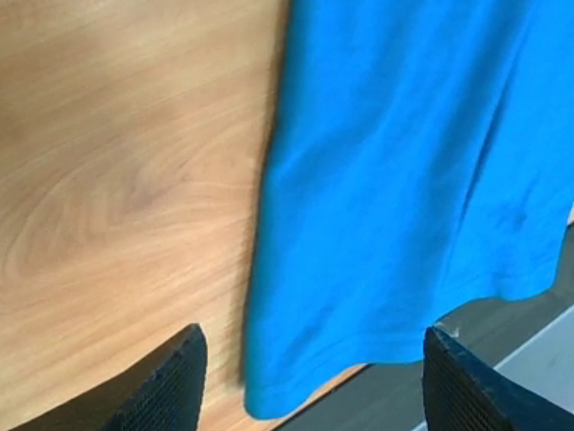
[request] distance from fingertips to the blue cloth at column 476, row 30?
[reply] 12.7 cm
